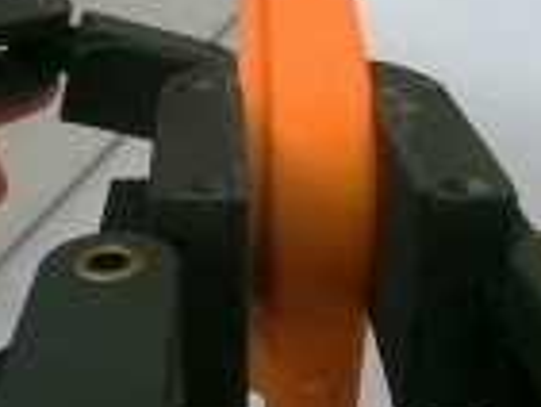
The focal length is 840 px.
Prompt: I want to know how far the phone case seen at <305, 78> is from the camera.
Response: 93 millimetres

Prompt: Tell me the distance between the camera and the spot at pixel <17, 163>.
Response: 332 millimetres

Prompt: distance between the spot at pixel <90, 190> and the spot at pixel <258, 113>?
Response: 277 millimetres

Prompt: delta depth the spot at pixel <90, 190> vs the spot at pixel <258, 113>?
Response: 266 millimetres

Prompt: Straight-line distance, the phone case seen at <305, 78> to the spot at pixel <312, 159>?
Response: 11 millimetres

